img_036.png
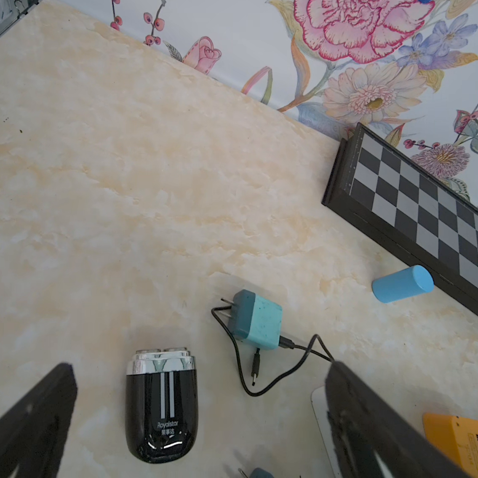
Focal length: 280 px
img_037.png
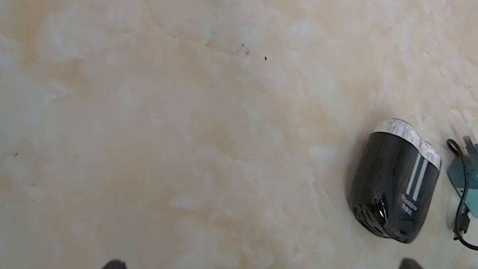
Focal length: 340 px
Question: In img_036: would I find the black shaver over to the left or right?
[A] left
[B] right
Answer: [A] left

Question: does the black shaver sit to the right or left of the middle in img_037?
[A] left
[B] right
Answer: [B] right

